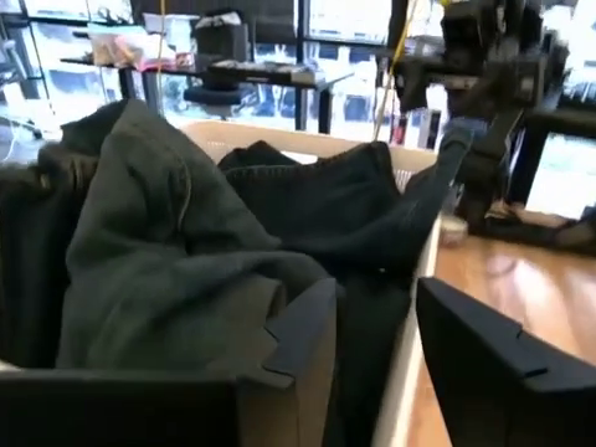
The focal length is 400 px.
Is pixel 250,405 or pixel 306,142 the nearer one?

pixel 250,405

I need to know: is the dark denim garment at pixel 338,198 over 90 cm from the camera? (Y/N)

N

How much distance separates the camera from the dark greenish-grey garment at pixel 164,248 in centimeters? Leave out the unit.

23

Compare the depth of pixel 292,133 and pixel 25,171; which is closer to the camera?

pixel 25,171

Give me the depth of pixel 409,101. Report lengths in centimeters. Leave out the unit.

49

